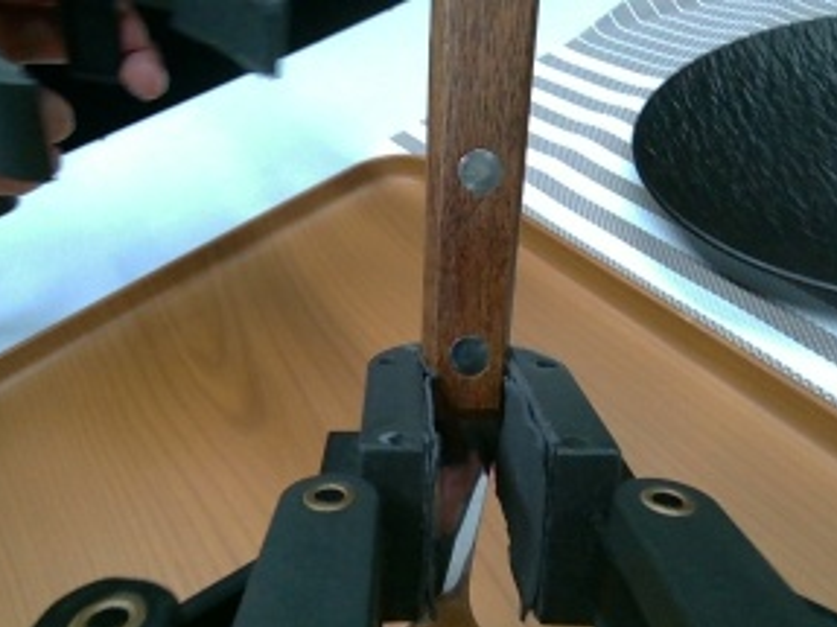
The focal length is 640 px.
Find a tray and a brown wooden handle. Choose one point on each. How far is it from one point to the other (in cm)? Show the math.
Tray: at (109, 453), depth ≈ 24.8 cm
Brown wooden handle: at (482, 30), depth ≈ 7.4 cm
Offset in the image plane ≈ 14.6 cm
Depth offset = 24.8 − 7.4 = 17.4 cm
Straight-line distance = √(offset in the image plane² + depth offset²) = √(14.6² + 17.4²) = 22.7 cm
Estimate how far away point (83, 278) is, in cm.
34.5
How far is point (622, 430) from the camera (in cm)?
20.6
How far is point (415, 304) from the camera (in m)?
0.269
